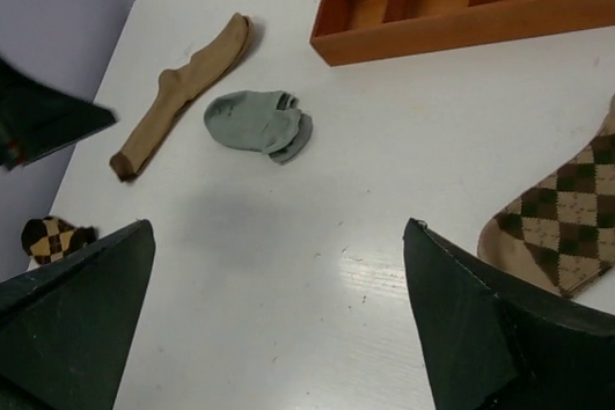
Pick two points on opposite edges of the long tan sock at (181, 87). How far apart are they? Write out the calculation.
True size ≈ 30.6 cm
Edges: (111, 167), (245, 16)
Apparent size = √((245 − 111)² + (167 − 16)²) = 202 px
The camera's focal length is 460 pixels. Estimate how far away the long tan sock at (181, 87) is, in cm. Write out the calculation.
Depth = focal length × true size / apparent size = 460 × 30.6 / 202 = 69.7 cm
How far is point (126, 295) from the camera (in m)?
0.12
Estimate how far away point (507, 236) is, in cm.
34.7
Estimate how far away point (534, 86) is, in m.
0.39
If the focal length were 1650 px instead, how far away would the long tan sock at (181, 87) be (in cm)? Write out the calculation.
Depth = focal length × true size / apparent size = 1650 × 30.6 / 202 = 250.0 cm
